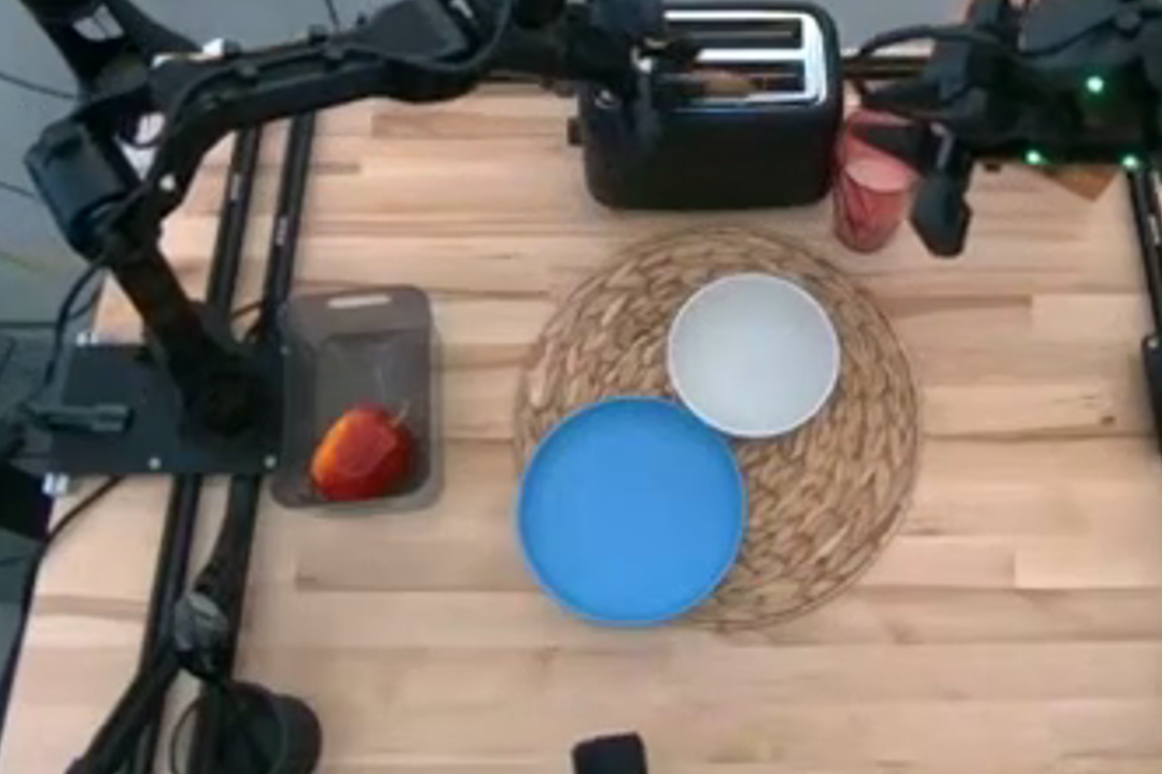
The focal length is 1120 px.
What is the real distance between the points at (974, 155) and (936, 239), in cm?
6.6
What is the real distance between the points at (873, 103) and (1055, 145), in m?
0.14
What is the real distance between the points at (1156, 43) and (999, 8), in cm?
15.2
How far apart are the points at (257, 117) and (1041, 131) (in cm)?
50.2
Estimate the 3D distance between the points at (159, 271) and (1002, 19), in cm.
60.8
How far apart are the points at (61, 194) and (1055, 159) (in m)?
0.61
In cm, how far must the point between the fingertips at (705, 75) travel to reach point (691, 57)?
2.0
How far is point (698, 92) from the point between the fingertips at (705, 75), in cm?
3.1
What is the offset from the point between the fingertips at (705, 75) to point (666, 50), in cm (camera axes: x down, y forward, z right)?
-2.0, -0.7, -3.4
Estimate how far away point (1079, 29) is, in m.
0.60
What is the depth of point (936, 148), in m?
0.72
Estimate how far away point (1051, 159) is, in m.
0.69
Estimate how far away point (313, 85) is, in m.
0.75
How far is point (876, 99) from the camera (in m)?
0.77
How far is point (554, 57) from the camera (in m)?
0.88
